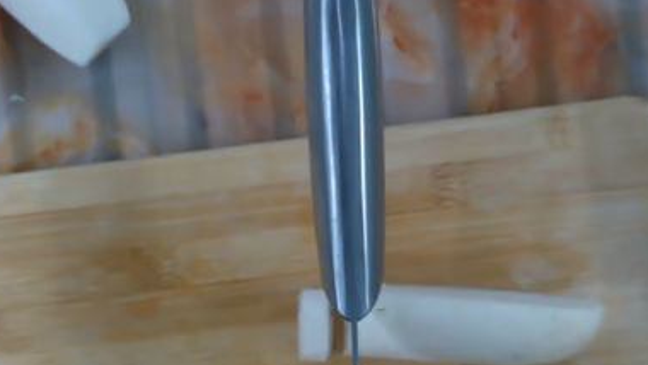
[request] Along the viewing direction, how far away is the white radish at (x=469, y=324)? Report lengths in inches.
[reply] Approximately 12.3 inches.
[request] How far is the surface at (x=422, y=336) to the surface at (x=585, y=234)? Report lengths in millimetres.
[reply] 84 millimetres or so.
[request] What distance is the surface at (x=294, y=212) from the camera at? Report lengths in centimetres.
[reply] 33.9 centimetres or so.
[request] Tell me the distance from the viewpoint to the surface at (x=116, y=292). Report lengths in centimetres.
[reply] Roughly 34.4 centimetres from the viewpoint.
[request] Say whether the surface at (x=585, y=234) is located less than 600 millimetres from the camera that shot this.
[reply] yes
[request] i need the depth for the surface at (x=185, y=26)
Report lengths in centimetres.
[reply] The depth is 36.0 centimetres.
